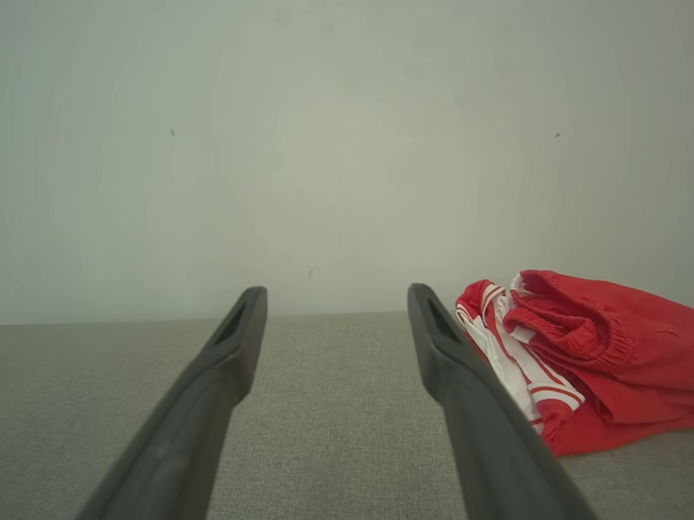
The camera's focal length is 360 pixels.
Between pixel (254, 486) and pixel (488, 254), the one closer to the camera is pixel (254, 486).
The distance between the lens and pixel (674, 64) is 0.459 meters.
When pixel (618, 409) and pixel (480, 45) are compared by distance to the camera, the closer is pixel (618, 409).
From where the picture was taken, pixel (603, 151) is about 0.498 meters away.
